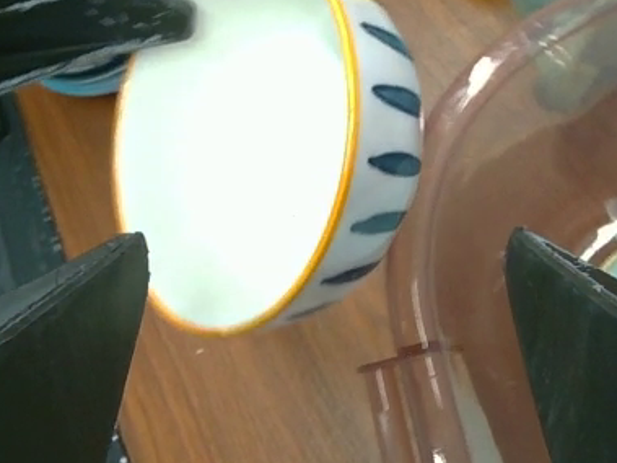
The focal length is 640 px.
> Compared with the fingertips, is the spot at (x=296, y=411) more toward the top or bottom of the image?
Bottom
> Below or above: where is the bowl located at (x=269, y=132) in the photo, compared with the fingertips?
Above
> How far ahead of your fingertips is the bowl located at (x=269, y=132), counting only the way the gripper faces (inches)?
2.2 inches
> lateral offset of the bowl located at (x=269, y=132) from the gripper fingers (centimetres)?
Left 1.8 centimetres
